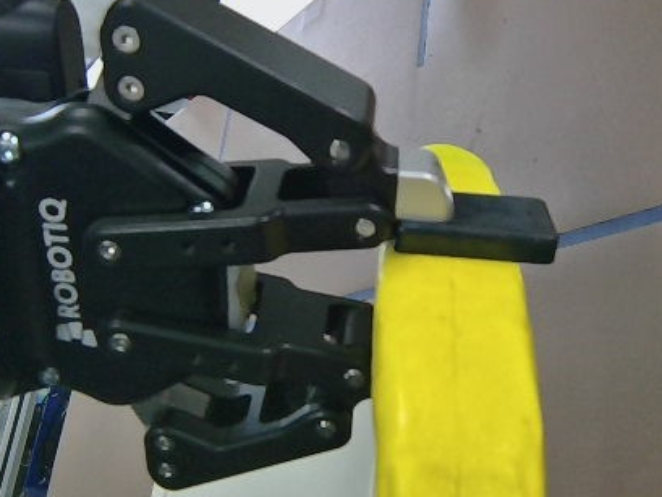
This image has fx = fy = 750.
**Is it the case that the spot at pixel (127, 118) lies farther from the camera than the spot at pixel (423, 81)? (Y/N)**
N

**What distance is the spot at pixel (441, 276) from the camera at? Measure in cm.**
I'd estimate 17.3 centimeters.

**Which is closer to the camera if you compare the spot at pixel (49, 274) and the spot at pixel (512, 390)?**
The spot at pixel (512, 390) is nearer the lens.

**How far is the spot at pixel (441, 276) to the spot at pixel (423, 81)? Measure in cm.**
approx 50.7 centimeters

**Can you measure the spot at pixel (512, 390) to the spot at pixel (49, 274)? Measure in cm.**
The distance is about 11.0 centimeters.

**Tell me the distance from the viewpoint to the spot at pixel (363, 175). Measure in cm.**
Its depth is about 16.8 centimeters.

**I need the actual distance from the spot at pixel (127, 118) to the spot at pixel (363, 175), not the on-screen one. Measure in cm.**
Estimated: 5.4 centimeters.

